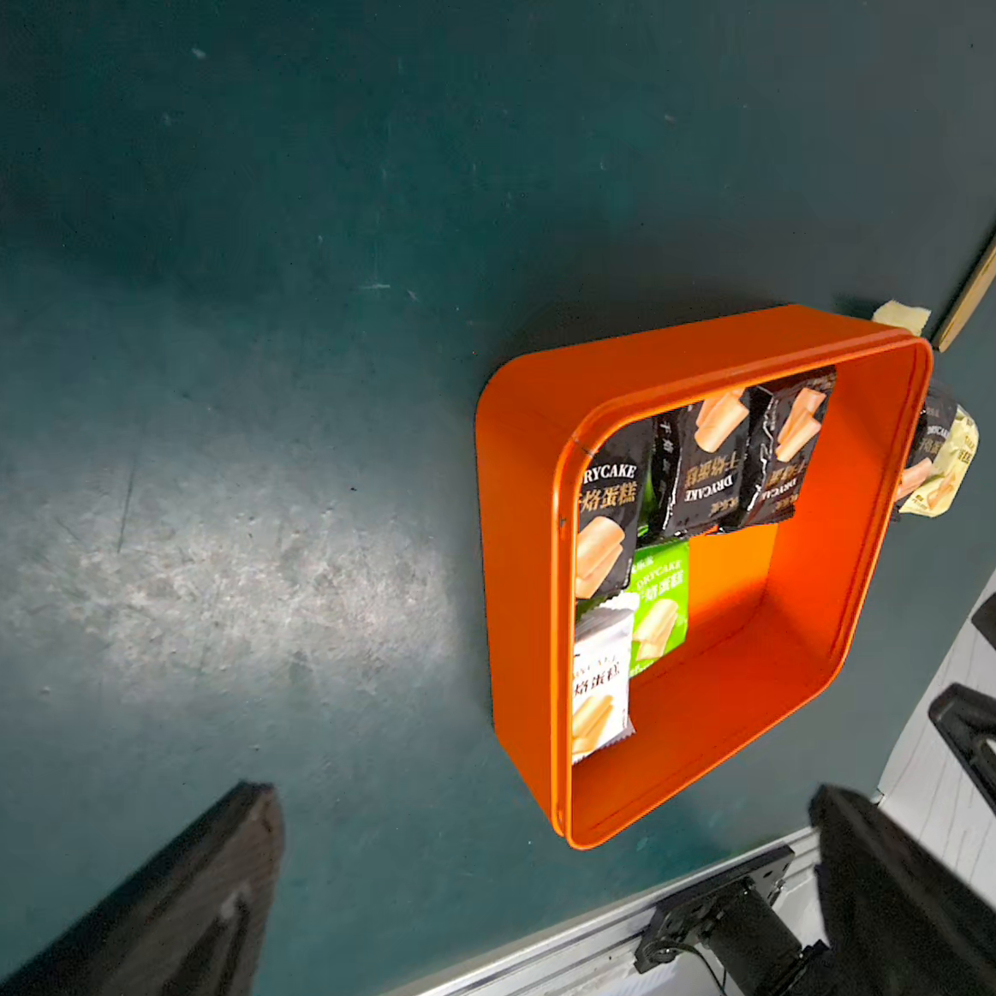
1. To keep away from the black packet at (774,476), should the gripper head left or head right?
left
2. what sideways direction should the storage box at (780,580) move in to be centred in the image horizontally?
left
